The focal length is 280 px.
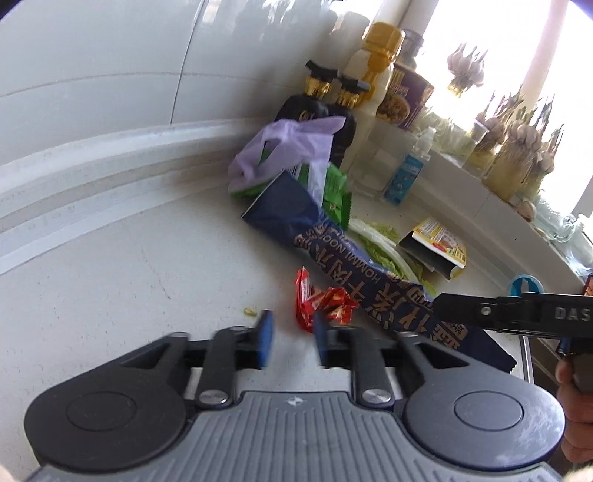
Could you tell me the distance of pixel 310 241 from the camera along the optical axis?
0.21 meters

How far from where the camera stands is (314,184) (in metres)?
0.22

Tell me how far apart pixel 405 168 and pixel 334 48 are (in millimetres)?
200

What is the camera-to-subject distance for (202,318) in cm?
15.0

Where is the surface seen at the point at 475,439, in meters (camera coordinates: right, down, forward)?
(0.039, 0.041, 0.038)

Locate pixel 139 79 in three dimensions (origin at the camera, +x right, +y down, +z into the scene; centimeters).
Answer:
(-11.2, -12.3, 14.1)

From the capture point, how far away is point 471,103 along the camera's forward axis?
0.34 m

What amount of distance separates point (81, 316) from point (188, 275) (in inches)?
3.05

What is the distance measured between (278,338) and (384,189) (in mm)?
301

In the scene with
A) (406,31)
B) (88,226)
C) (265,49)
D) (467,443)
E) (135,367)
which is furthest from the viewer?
(406,31)

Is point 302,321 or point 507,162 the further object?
point 507,162

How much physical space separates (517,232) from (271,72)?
0.42m

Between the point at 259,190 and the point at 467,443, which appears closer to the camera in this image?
the point at 467,443

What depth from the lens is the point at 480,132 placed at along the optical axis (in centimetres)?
33.8

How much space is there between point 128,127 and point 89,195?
0.192 ft

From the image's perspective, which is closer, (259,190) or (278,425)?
(278,425)

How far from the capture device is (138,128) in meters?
0.17

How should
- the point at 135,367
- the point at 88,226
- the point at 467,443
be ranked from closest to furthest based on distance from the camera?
the point at 467,443 → the point at 135,367 → the point at 88,226

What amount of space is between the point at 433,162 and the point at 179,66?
0.36m

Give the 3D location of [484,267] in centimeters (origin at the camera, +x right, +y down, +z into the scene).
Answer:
(30.7, 2.5, 36.5)

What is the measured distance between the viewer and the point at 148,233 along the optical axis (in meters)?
0.18

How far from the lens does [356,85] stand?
0.886ft

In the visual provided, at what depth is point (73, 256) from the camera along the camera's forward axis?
137 mm
